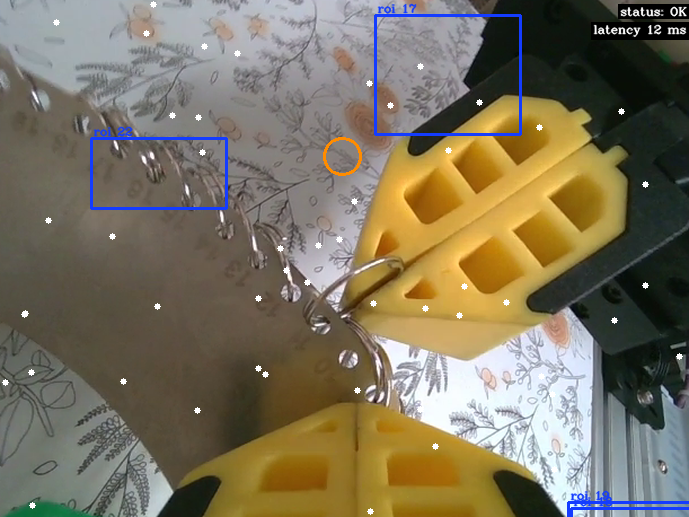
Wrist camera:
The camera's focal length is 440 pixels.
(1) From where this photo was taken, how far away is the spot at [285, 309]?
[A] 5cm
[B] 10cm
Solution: [B]
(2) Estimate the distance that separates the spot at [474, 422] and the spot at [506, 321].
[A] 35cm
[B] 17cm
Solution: [B]
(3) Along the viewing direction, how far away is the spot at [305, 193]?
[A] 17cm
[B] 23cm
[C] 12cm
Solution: [B]
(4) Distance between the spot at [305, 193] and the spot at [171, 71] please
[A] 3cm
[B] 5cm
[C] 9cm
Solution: [C]
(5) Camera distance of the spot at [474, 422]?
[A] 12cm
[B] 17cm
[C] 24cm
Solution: [C]
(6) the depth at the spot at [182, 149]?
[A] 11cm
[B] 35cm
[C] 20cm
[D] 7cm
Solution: [C]
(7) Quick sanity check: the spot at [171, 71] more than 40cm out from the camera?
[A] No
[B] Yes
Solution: [A]
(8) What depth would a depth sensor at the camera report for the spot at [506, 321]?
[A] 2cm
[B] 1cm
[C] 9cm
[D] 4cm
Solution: [C]
